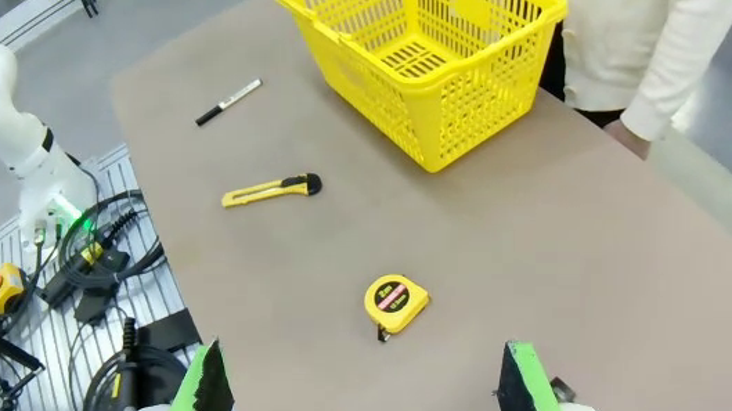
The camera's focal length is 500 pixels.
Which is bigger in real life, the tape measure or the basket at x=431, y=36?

The basket.

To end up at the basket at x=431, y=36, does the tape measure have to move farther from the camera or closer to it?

Farther.

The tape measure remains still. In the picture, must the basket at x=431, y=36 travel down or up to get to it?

Down.

